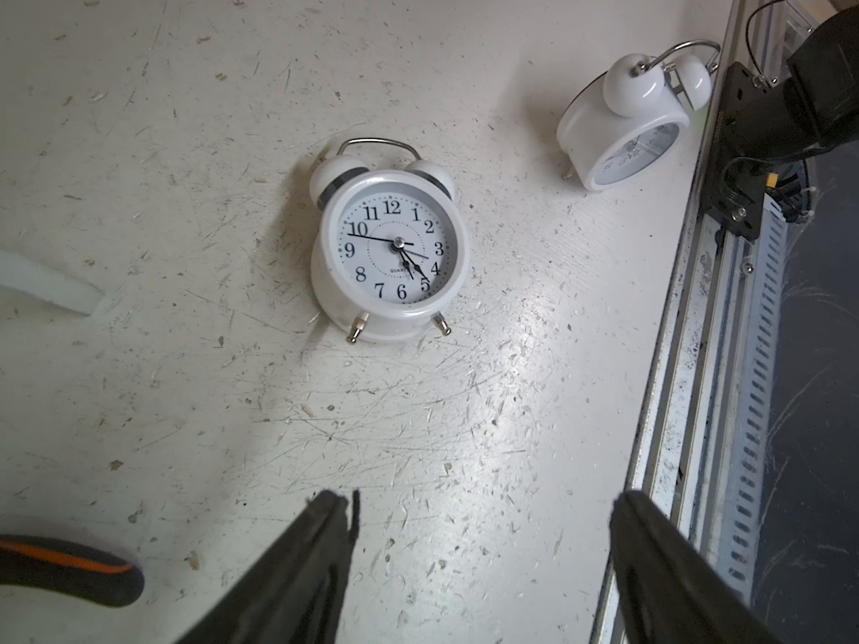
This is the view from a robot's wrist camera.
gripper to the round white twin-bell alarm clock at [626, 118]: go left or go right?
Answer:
right
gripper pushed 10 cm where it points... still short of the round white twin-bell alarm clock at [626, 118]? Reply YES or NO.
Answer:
YES
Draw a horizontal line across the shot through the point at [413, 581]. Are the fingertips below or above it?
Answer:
above
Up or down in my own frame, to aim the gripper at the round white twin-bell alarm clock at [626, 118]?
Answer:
up
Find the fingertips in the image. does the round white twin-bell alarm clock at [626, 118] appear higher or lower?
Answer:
higher
